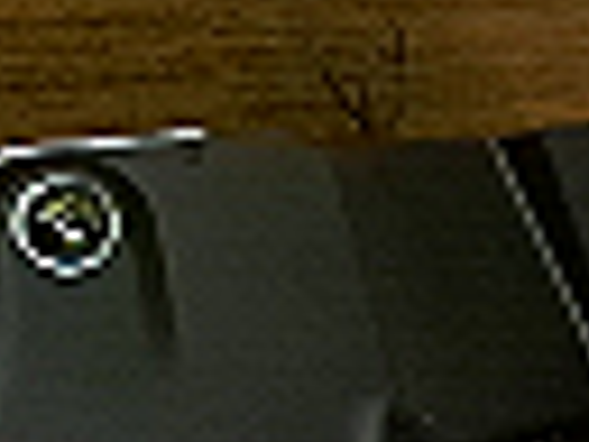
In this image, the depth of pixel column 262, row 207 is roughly 54.2 cm.
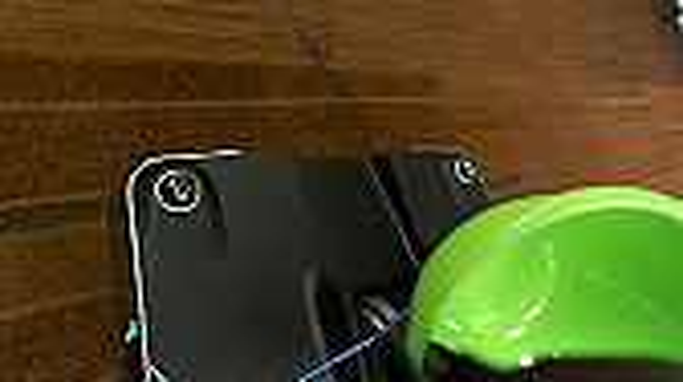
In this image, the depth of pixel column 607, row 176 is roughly 174.4 cm.
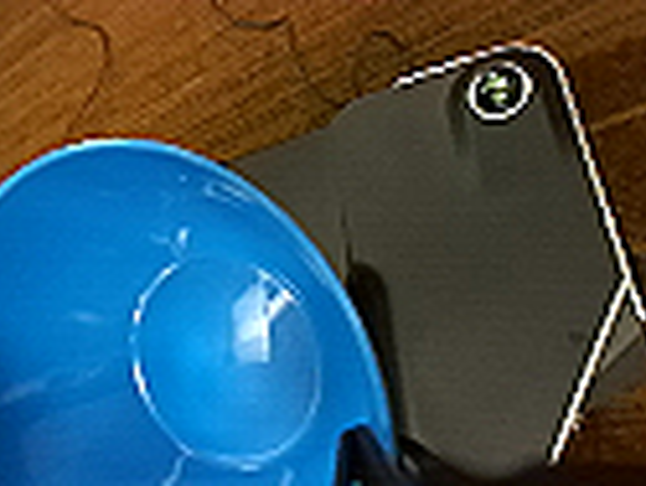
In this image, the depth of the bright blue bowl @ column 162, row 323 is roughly 19.0 cm.
